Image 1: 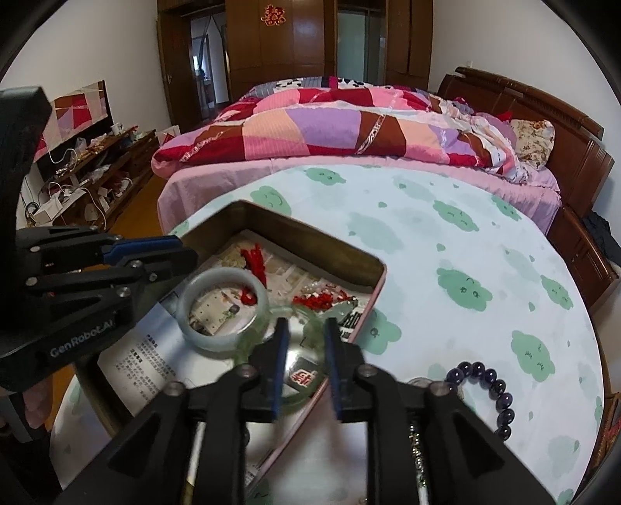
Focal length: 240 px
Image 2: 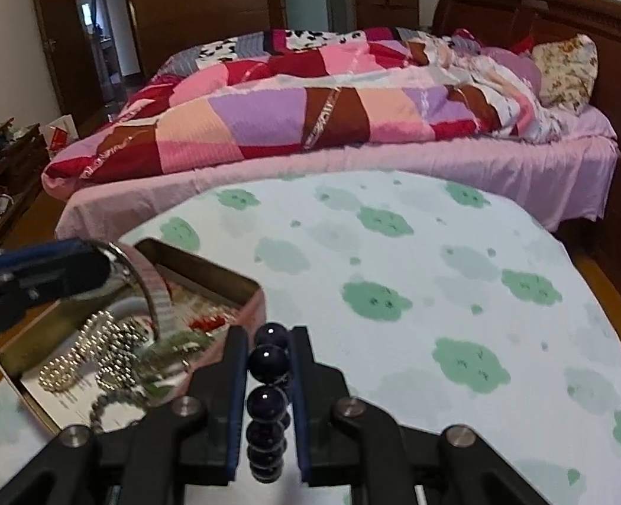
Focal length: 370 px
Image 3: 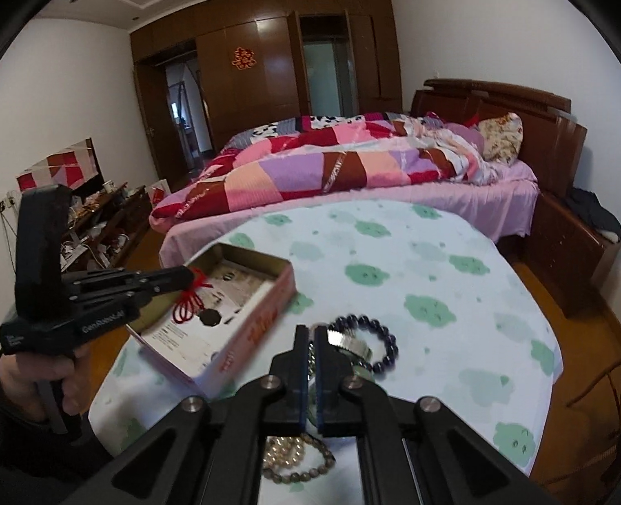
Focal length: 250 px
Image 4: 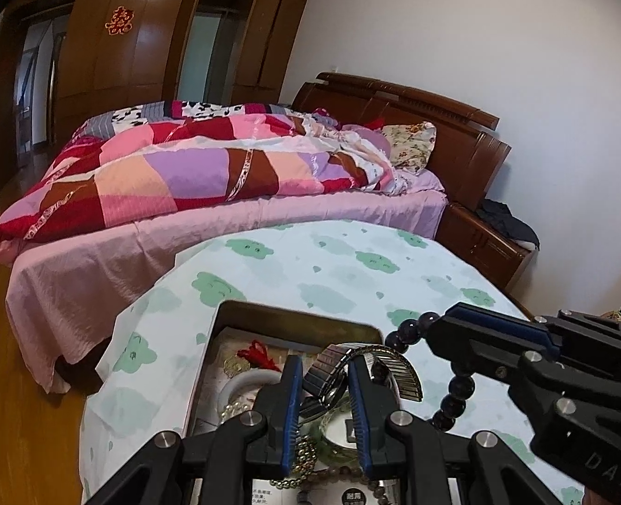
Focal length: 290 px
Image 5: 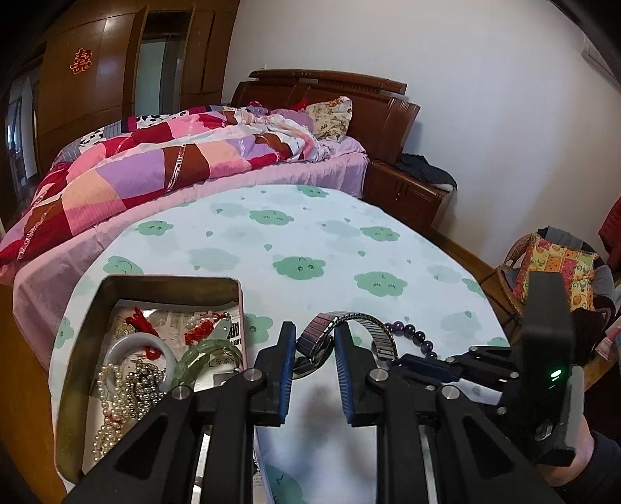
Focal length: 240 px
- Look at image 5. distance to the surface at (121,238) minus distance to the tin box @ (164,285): 6.9 cm
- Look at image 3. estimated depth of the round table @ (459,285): 30.2 cm
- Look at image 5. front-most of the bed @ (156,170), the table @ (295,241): The table
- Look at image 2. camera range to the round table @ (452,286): 33.3 cm
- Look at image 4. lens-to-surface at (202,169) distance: 75.9 cm
